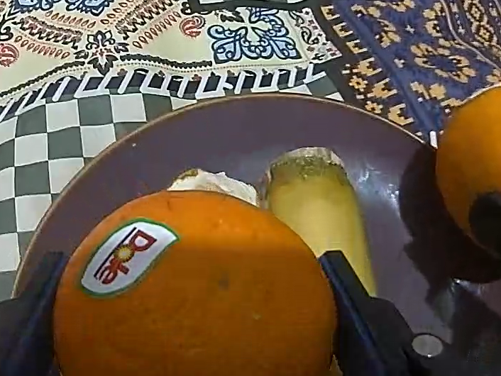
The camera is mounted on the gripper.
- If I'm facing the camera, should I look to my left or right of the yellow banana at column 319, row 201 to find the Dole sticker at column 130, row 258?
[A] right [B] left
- A
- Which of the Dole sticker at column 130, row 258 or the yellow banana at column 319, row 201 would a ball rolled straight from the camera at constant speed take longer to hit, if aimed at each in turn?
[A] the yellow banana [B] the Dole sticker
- A
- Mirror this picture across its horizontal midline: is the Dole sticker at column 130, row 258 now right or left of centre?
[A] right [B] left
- B
